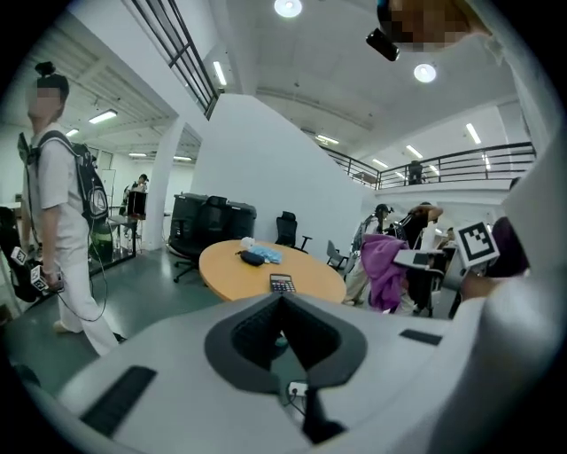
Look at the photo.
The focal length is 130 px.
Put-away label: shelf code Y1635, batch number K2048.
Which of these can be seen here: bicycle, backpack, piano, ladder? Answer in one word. Backpack
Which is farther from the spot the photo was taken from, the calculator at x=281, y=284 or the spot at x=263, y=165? the spot at x=263, y=165
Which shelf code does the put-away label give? The label gives shelf code Y1635.
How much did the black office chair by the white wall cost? I can't tell what the chair cost from a photo.
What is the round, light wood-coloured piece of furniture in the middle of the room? A round table
